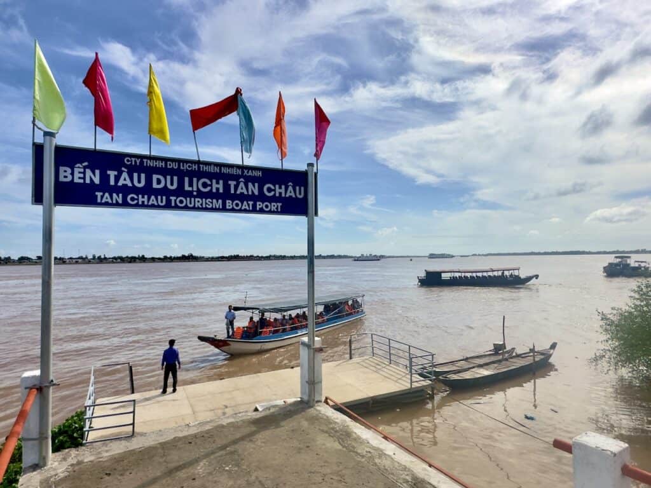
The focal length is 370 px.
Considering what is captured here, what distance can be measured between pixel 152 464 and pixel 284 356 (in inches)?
598

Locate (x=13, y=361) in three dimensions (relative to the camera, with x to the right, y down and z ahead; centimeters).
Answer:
(-1691, 639, 1997)

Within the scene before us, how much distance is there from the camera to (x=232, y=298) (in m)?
47.8

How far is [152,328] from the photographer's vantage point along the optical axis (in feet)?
91.5

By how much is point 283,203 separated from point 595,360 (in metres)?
17.1

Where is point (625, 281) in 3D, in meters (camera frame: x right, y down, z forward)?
(55.93, 7.04, 68.56)

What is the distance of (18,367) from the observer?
18984 mm

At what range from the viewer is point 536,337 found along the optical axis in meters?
25.3

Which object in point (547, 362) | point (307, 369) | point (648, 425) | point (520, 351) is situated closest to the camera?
point (307, 369)

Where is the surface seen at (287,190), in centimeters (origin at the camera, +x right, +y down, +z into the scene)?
(-82, -114, 790)

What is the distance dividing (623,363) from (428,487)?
1452cm

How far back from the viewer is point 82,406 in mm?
13680

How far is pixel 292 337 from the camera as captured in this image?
72.8 ft

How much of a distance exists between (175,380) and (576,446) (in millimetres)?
10004

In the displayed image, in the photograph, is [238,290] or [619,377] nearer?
[619,377]

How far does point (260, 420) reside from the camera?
6988mm

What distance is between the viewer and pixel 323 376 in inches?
480

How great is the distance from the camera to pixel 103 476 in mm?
5152

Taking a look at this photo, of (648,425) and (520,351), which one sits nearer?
(648,425)

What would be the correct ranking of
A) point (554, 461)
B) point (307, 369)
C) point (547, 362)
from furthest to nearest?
point (547, 362) > point (554, 461) > point (307, 369)

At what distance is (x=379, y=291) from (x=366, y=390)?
163 feet

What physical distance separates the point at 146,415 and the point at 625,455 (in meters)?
9.52

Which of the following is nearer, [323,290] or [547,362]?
[547,362]
